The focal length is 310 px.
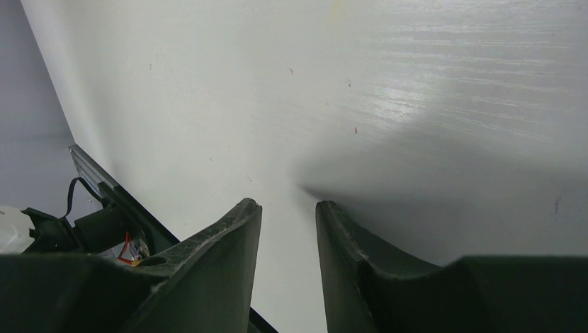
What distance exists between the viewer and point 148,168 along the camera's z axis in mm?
334

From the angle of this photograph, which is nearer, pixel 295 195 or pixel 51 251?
pixel 295 195

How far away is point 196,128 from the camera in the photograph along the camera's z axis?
0.222m

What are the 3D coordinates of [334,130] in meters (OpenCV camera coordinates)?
(0.017, -0.016, 0.133)

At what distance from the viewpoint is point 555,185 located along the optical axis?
0.278 feet

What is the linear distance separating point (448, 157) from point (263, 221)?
0.422 ft

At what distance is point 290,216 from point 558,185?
124 mm

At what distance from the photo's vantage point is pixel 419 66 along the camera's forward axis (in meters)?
0.099

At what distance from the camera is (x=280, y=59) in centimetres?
14.1

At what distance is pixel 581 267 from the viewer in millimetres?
33

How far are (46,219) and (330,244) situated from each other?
473mm

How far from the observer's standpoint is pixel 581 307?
0.099ft

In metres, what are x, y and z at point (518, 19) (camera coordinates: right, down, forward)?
(0.058, -0.038, 0.078)

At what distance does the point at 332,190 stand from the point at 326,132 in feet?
0.095

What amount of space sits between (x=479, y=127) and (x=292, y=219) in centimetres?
11.1

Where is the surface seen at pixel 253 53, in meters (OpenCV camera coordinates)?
(-0.020, -0.056, 0.152)

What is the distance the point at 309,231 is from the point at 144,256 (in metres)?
0.402

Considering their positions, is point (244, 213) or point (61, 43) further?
point (61, 43)

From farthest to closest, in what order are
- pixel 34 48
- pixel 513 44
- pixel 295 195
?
pixel 34 48 → pixel 295 195 → pixel 513 44

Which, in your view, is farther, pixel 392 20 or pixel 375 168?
pixel 375 168

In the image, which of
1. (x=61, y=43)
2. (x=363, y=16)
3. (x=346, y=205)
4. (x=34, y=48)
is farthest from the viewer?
(x=34, y=48)

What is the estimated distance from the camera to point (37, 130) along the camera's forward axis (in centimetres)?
60.4

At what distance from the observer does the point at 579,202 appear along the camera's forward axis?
0.082m
